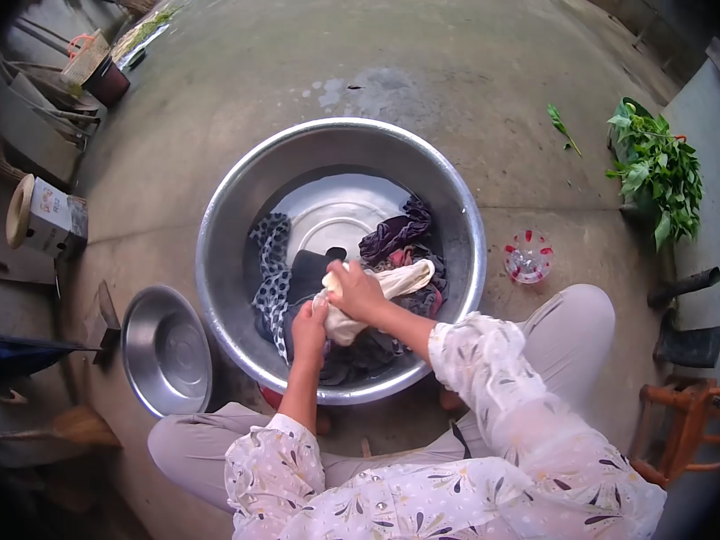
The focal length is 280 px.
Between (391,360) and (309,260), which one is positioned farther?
(309,260)

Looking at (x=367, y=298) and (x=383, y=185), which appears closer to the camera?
(x=367, y=298)

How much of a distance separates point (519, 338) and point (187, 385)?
931 mm

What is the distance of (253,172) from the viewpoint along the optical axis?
2.121ft

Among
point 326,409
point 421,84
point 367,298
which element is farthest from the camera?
point 421,84

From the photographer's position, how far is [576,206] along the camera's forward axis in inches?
29.65

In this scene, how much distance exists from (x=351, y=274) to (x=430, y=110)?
72.3 cm

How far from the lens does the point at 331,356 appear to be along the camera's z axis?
0.574m

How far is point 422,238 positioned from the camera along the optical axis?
732mm

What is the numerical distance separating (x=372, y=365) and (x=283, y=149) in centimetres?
56.6

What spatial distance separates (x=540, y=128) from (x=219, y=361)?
139.7 centimetres

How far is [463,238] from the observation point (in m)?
0.603

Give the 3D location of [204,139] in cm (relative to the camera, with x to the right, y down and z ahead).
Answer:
(-63.5, -51.2, 89.7)

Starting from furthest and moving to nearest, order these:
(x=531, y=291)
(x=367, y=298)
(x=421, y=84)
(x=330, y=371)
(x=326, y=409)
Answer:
(x=421, y=84) > (x=531, y=291) > (x=326, y=409) > (x=330, y=371) > (x=367, y=298)

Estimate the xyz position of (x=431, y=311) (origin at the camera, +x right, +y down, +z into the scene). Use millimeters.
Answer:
(165, 98, 629)

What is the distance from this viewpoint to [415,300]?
0.598 m

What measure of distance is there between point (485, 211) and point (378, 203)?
33.2 centimetres

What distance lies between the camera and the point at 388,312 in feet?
1.501

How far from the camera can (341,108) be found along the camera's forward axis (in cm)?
88.5

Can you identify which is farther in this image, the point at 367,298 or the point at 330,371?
the point at 330,371

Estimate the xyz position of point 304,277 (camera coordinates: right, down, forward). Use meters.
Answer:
(-0.144, 0.020, 0.708)

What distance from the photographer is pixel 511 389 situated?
25.5 centimetres

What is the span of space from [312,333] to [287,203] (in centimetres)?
48.7
